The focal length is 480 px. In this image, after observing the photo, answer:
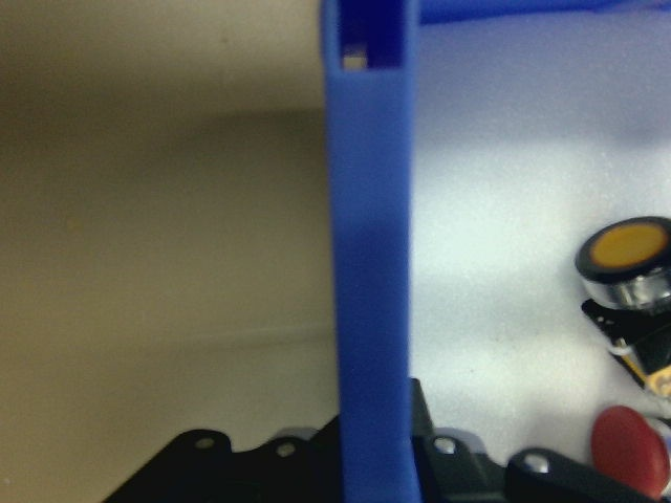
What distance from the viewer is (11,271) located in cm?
25.8

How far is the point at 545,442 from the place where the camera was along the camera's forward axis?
0.304 m

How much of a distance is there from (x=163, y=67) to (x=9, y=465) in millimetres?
247

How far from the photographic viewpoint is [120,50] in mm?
239

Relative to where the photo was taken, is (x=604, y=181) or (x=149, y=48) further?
(x=604, y=181)

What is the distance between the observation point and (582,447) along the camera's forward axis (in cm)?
30.8

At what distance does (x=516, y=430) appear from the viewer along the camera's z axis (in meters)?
0.300

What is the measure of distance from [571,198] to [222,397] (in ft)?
0.750

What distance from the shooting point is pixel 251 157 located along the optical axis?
25.3 centimetres

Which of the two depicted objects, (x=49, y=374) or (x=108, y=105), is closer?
(x=108, y=105)

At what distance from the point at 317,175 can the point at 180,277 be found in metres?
0.093

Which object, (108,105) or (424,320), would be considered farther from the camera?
(424,320)

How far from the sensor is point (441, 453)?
0.109 m

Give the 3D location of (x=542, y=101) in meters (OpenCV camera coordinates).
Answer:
(0.107, -0.080, 0.256)

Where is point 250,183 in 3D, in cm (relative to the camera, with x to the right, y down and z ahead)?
(-4.8, -3.6, 25.6)

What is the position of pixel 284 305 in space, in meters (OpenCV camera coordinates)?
(-0.031, 0.030, 0.272)

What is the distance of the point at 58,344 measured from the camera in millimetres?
270

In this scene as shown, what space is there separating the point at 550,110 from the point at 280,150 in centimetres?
14.5

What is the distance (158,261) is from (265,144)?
0.282 ft

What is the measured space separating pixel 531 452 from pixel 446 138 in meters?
0.184

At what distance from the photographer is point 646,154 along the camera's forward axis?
0.266m
